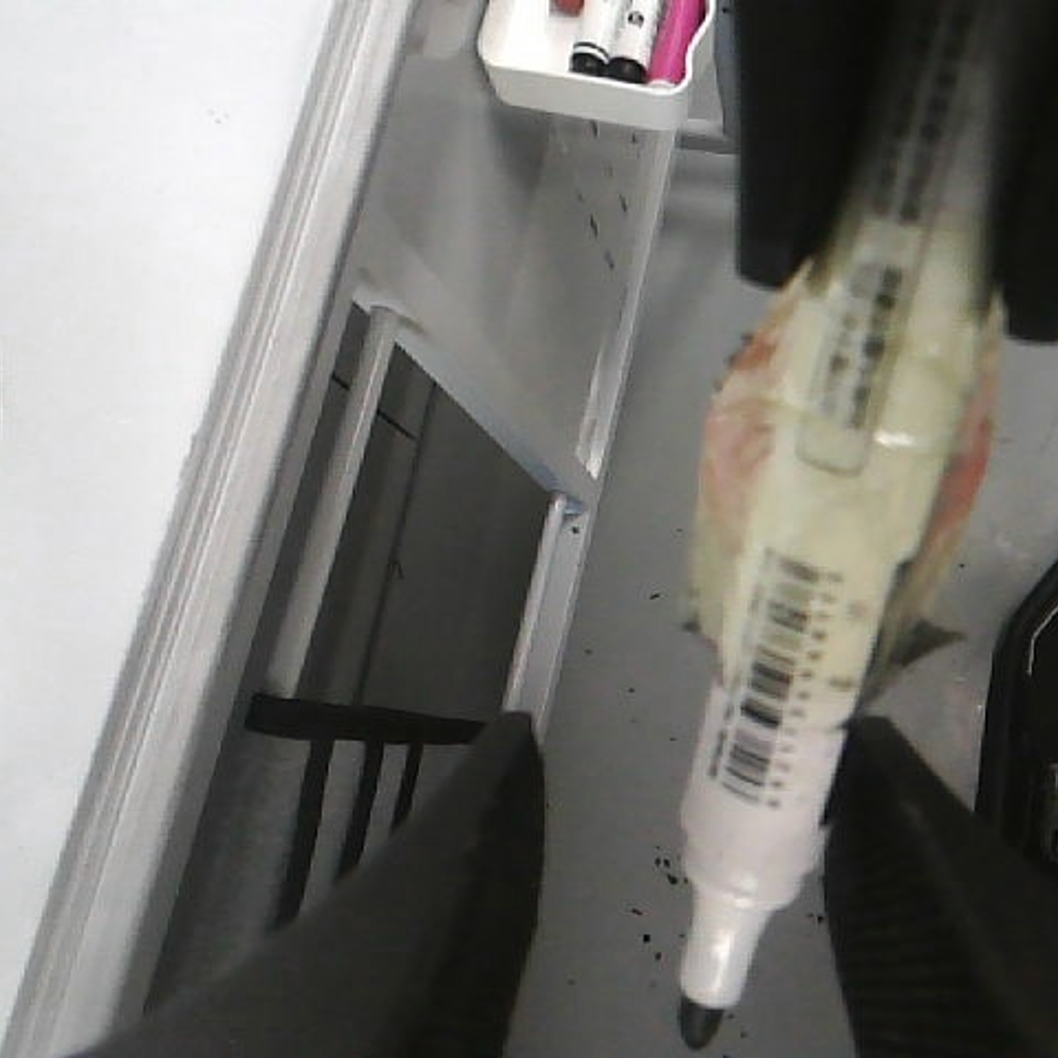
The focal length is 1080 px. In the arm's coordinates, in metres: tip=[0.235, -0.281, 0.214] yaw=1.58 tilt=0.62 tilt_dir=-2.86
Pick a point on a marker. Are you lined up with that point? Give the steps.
Marker: at (596, 42)
Where the gripper would land if it went straight down: (685, 794)
Offset right in the image ≈ -0.081 m
Offset up in the image ≈ 0.273 m
Image right, in the arm's axes = (cos(yaw), sin(yaw)) = (cos(1.58), sin(1.58)) = (-0.009, 1.000)
Image up, in the arm's axes = (-sin(yaw), cos(yaw)) = (-1.000, -0.009)
Move = offset right · image right + offset up · image up = -0.081 · (-0.009, 1.000) + 0.273 · (-1.000, -0.009) = (-0.272, -0.083) m
Target = tip + move = (0.235, -0.281) + (-0.272, -0.083) = (-0.037, -0.364) m
Distance to move = √((-0.272)² + (-0.083)²) = 0.284 m
Lined up (within 0.02 m)? 0.284 ≥ 0.02, so no
